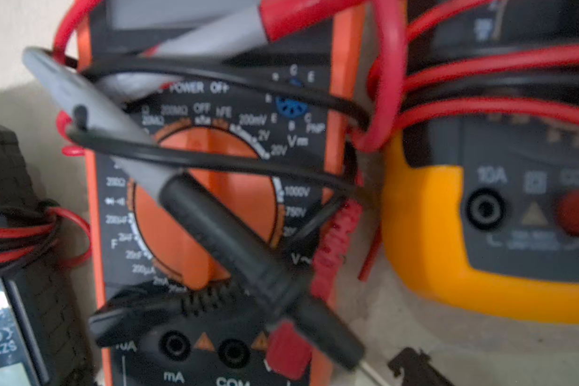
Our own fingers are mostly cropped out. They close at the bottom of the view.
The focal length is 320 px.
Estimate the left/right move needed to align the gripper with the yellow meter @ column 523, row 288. Right: 6.6 cm
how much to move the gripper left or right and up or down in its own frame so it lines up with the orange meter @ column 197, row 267 Left: 1.4 cm, up: 3.2 cm
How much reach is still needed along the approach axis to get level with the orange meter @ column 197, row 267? 0.8 cm
